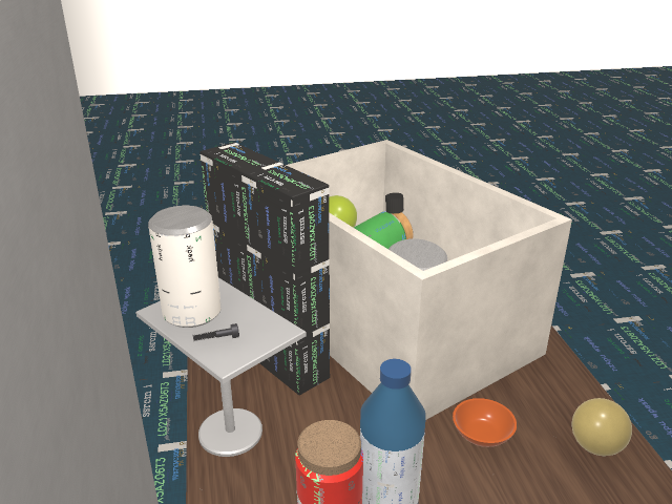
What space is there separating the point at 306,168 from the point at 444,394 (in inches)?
16.19

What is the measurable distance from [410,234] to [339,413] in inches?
13.21

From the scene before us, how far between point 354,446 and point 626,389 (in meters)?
1.664

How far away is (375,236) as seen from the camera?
40.07 inches

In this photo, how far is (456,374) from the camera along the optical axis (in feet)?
2.735

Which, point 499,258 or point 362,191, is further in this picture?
point 362,191

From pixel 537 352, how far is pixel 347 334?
280 millimetres

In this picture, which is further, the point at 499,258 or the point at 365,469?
the point at 499,258

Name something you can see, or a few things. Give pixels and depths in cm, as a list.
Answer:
- ball [602,426]: 74.8 cm
- cap [394,203]: 103.6 cm
- jar [329,464]: 60.4 cm
- bolt [219,333]: 69.2 cm

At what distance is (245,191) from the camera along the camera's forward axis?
0.806 meters

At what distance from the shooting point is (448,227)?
1029mm

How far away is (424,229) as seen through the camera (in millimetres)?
1081

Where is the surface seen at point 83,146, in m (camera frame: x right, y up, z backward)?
(-0.437, 0.183, -1.121)

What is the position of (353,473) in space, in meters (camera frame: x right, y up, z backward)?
(0.017, -0.211, -0.619)

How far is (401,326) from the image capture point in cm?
77.5

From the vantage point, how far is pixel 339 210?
977mm

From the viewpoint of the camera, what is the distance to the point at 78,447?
89.5 centimetres
